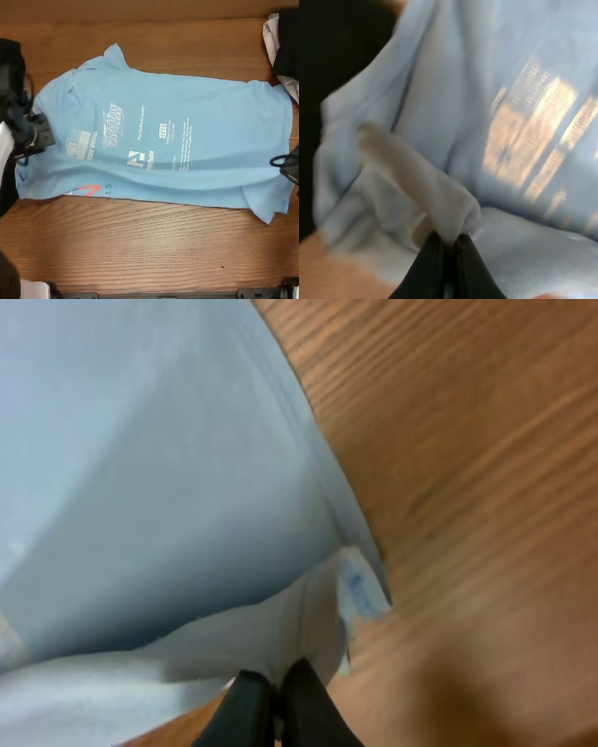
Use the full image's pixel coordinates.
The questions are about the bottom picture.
distance from the point at x=184, y=441 to the small pale label at x=362, y=587 is roughly 131 mm
The point at x=116, y=501 lies at a distance from the point at x=284, y=460 of about 103 mm.
The direct distance between the point at x=361, y=496 and the point at x=319, y=334 works out to 87 mm.
The straight-line distance between the point at x=579, y=376 and the point at x=132, y=397 is 230 mm.
The camera's distance to the small pale label at x=362, y=587 comes out to 238 mm.
From where the picture was taken, the point at x=361, y=496 is about 224 mm away.
The point at x=184, y=441 has a depth from the camera of 223 mm.
